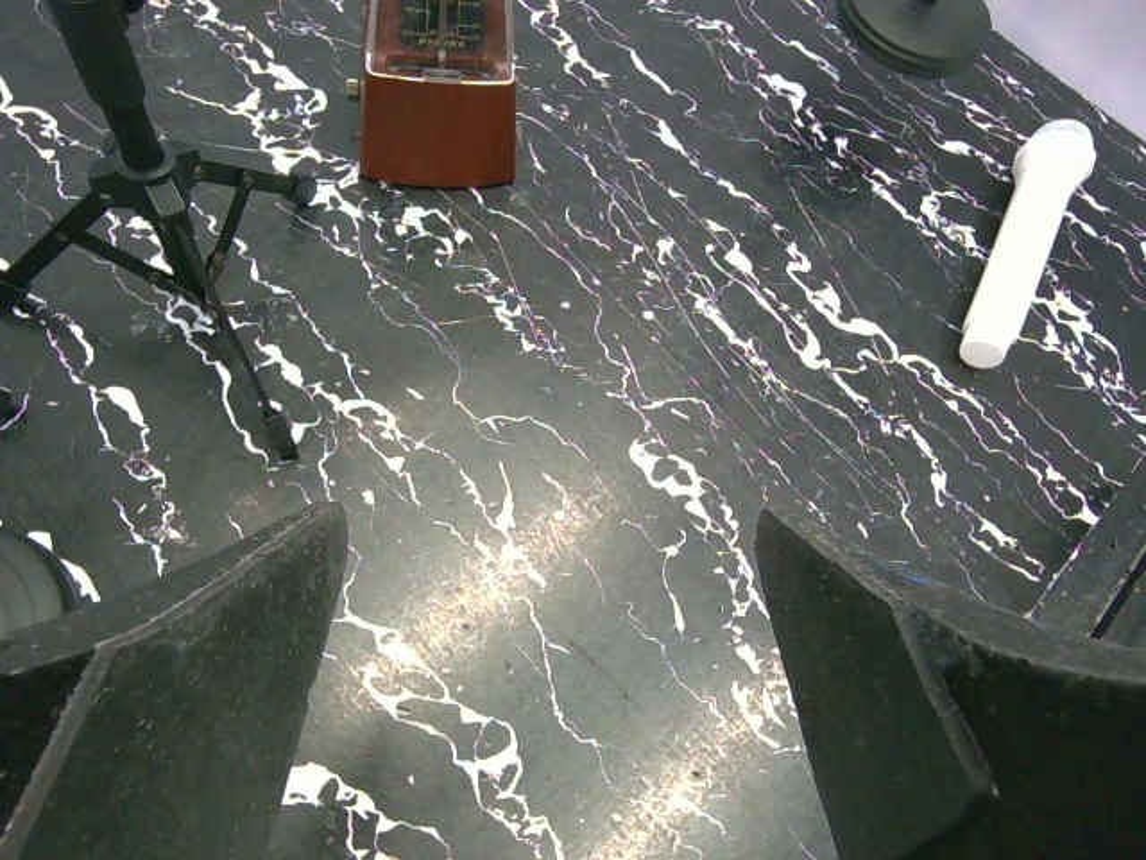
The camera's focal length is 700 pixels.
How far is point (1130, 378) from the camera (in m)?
0.461
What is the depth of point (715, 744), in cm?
30.8
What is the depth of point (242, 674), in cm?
10.1
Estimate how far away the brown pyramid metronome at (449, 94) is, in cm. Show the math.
Actual size ≈ 8.1 cm
Opposite edges: (362, 94), (514, 94)
Apparent size = 514 − 362 = 152 px
Distance from the camera = focal length × actual size ÷ apparent size = 700 × 8.1 ÷ 152 = 37.3 cm
